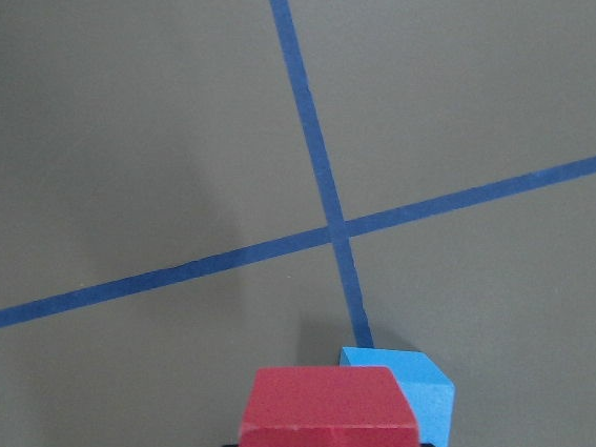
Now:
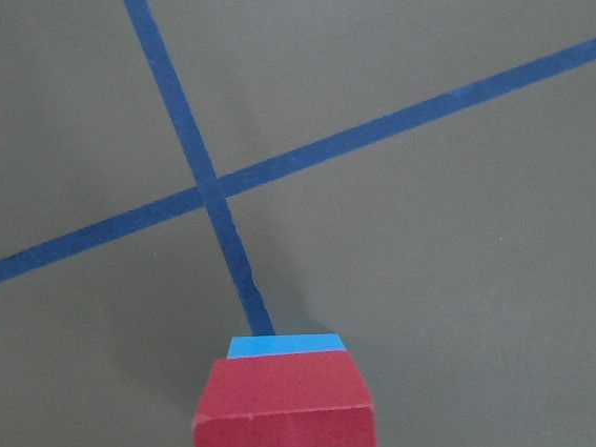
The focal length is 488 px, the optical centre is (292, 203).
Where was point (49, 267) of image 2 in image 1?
[204, 278]
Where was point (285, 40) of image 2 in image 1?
[410, 117]
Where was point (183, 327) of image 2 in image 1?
[304, 336]
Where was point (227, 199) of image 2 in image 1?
[350, 238]
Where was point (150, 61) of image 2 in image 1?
[303, 123]
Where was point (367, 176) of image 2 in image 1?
[461, 232]
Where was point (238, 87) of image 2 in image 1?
[369, 151]
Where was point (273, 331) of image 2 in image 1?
[373, 345]
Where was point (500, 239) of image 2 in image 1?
[556, 292]
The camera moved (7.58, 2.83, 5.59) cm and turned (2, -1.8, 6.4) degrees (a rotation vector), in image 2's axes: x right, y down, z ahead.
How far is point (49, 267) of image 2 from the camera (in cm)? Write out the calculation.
Match in image 1: (204, 278)
Lens distortion: small
Corrected for the turn = (204, 278) rotated by (-2, 1.8, -6.4) degrees = (229, 304)
Parallax in x = 229 - 49 = 180 px
Pixels from centre = 229 - 292 = -63 px
Depth = (focal length * move right - pixels from centre * move ahead) / parallax = (488 * 7.58 - (-63) * 5.59) / 180 = (3699.04 - (-352.17)) / 180 = 4051.21 / 180 = 22.5 cm
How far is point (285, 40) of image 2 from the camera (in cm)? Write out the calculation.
Match in image 1: (410, 117)
Lens distortion: small
Corrected for the turn = (410, 117) rotated by (-2, 1.8, -6.4) degrees = (416, 120)
Parallax in x = 416 - 285 = 131 px
Pixels from centre = 416 - 292 = 124 px
Depth = (focal length * move right - pixels from centre * move ahead) / parallax = (488 * 7.58 - 124 * 5.59) / 131 = (3699.04 - 693.16) / 131 = 3005.88 / 131 = 22.9 cm
